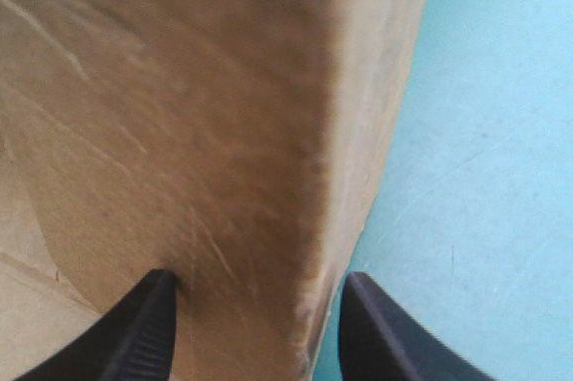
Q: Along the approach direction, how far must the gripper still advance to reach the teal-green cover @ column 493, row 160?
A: About 0.094 m
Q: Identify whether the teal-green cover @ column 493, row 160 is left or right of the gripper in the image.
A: Right
